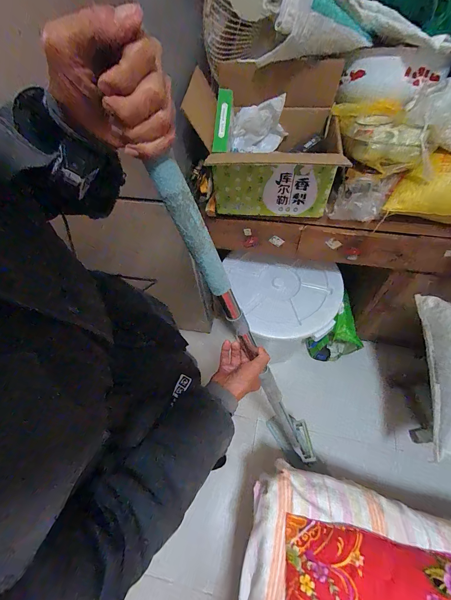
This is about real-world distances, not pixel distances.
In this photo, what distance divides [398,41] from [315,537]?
111.7 cm

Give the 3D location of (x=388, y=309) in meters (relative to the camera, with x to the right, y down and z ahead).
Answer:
(0.691, 0.040, 1.151)

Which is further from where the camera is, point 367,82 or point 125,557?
point 367,82

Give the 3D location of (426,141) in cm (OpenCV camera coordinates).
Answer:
(46.7, -36.8, 63.3)

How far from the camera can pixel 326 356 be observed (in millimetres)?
1341

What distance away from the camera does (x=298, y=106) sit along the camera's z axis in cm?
72.3

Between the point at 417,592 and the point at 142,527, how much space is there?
2.032 feet

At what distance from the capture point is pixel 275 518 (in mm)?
662

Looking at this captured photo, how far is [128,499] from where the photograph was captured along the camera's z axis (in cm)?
30.4

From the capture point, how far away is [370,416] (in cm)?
127.2

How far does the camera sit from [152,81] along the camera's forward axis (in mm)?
201

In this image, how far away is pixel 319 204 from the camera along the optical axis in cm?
74.6

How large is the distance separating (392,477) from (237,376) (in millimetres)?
1105

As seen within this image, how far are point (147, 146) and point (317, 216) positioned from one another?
2.127 feet

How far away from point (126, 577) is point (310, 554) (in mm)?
521

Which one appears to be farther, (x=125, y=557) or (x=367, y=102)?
(x=367, y=102)

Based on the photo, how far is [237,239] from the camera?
933 millimetres

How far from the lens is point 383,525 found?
654 mm

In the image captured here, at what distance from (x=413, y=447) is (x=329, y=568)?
813 millimetres

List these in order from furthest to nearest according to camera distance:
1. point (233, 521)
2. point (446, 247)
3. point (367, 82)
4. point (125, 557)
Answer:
point (233, 521) → point (446, 247) → point (367, 82) → point (125, 557)

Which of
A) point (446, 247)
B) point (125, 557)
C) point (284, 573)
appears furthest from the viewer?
point (446, 247)

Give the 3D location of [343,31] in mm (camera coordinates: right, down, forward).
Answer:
(253, -573, 586)

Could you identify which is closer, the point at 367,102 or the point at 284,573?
the point at 284,573
